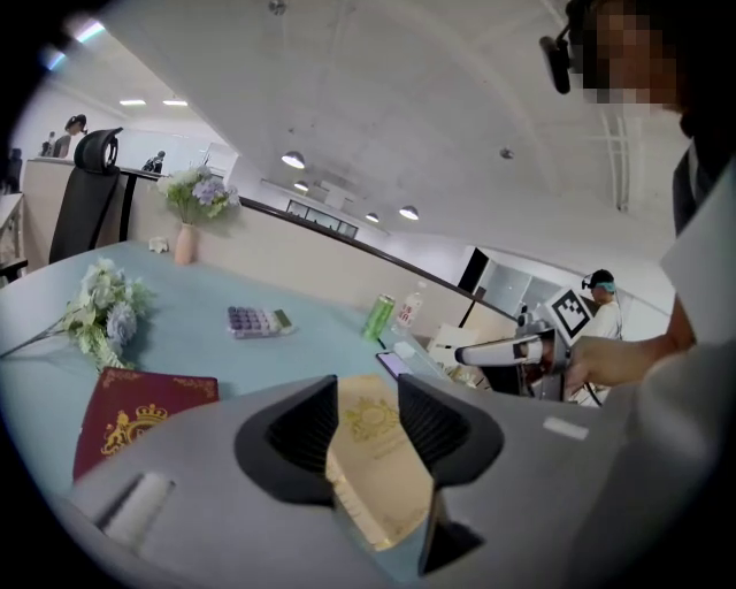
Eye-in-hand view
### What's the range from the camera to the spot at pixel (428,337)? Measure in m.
0.998 m.

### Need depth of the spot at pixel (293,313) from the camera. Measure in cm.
47.9 cm.

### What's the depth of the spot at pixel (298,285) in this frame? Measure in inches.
24.8 in.

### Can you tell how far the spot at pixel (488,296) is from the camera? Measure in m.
4.593 m.

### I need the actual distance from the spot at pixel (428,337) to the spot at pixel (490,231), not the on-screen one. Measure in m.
3.476 m.

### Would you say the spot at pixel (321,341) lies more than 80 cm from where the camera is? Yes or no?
No.

